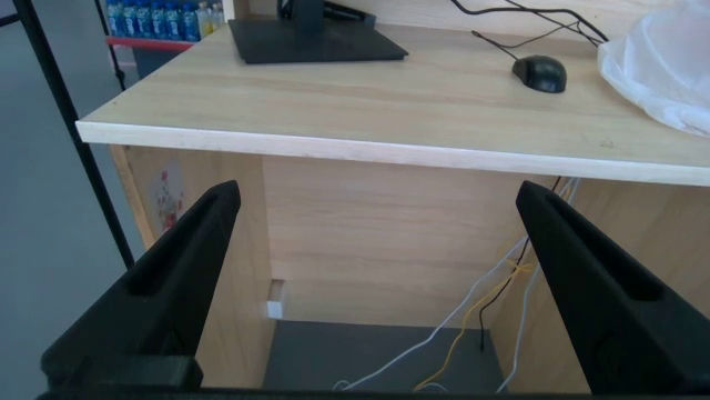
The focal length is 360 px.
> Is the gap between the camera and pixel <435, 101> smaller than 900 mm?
Yes.
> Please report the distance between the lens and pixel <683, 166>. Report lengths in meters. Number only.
0.320
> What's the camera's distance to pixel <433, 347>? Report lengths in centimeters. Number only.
116.3
